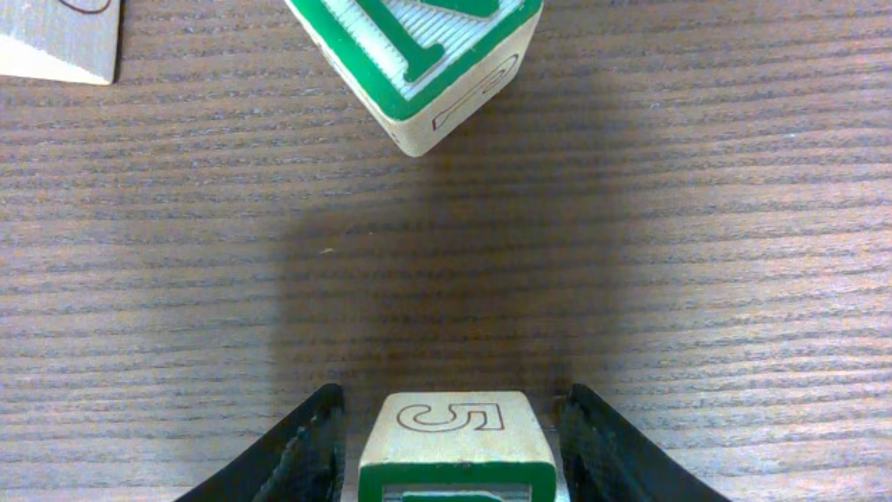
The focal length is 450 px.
Operator: With y measured upward from the image's bottom edge, is the y of the green-edged block at <449, 445> greater than the y of the plain-sided block at <56, 39>?
Robot: No.
Operator: If I want a cropped picture showing the green-edged block at <449, 445> without the plain-sided block at <56, 39>, should I cut from the left or right side?
Robot: Left.
Operator: If image x increased to the left instead, would the x of the plain-sided block at <56, 39> minus the x of the green-edged block at <449, 445> be positive or negative?
Robot: Positive.
Operator: If the photo were read like a map with north at the top, which of the green-edged block at <449, 445> or the plain-sided block at <56, 39> would be further south?
Robot: The green-edged block.
